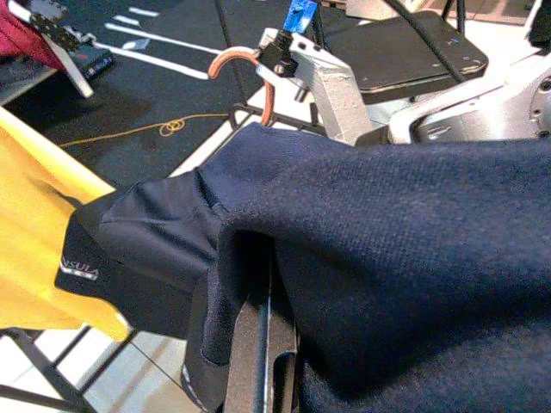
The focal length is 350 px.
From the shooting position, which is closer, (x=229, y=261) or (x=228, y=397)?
(x=228, y=397)

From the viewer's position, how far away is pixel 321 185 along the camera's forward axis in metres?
0.069

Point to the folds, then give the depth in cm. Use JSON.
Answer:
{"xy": [362, 224], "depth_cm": 6.1}

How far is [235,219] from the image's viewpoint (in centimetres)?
7.8

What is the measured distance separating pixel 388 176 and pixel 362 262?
0.016 m

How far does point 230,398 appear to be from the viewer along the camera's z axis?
2.53 inches

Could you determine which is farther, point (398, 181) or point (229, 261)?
point (229, 261)

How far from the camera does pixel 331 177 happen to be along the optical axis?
0.068m

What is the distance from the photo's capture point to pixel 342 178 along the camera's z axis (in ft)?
0.220

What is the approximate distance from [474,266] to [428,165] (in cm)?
1.9

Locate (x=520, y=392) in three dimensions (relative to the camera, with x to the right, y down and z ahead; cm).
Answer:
(3.8, 2.9, 5.4)

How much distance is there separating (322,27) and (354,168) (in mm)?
1061

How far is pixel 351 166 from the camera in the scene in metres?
0.067

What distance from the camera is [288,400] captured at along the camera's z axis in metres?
0.066

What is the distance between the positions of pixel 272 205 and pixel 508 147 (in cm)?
4.4

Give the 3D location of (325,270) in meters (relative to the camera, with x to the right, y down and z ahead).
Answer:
(0.010, 0.013, 0.070)

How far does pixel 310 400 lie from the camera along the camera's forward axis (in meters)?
0.074
